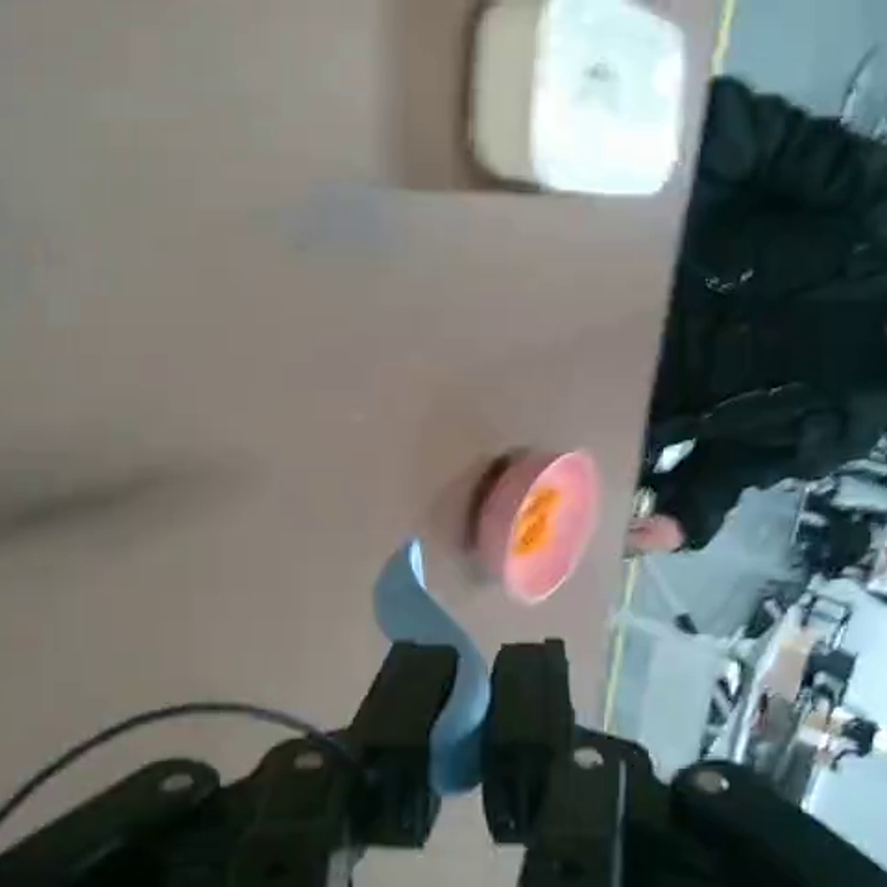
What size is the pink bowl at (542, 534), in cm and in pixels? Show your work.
Real span: about 12.9 cm
Edges: (504, 583), (570, 452)
Span in the image = sqrt((570 - 504)^2 + (583 - 452)^2) = 147 px
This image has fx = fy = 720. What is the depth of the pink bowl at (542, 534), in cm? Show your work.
Depth = focal length * real span / span in the image = 720 * 12.9 / 147 = 63.2 cm
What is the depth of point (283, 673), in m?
0.469
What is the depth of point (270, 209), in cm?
36.5
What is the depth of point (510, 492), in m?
0.575
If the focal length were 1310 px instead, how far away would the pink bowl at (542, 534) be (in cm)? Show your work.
Depth = focal length * real span / span in the image = 1310 * 12.9 / 147 = 115.0 cm
